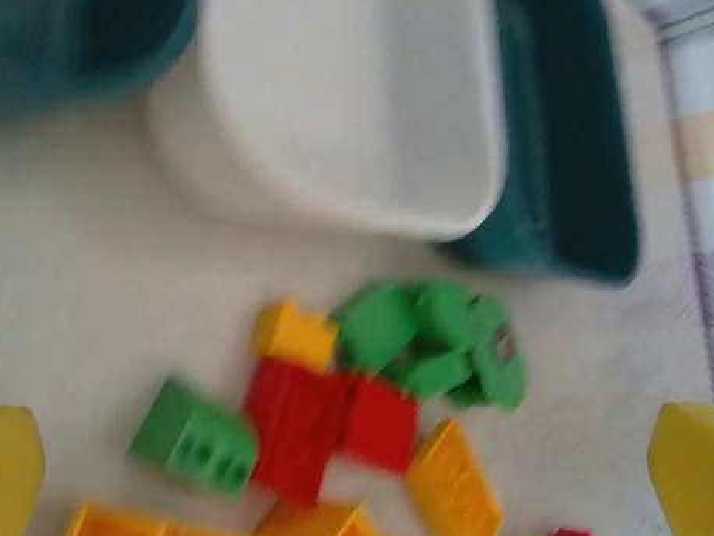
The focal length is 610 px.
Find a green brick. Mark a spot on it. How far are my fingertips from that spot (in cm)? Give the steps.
Where the fingertips would meet: pixel (344, 438), depth ≈ 9.3 cm
Green brick: pixel (197, 439), depth ≈ 19.3 cm
Ahead = object depth − fingertip depth = 19.3 − 9.3 = 10.0 cm
Right of the fingertips ≈ -4.6 cm
Down from the fingertips ≈ 3.9 cm
Total distance = √(ahead² + right² + down²) = √(10.0² + (-4.6)² + 3.9²) = 11.7 cm
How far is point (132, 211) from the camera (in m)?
0.23
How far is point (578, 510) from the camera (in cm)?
40.2
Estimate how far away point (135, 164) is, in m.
0.23
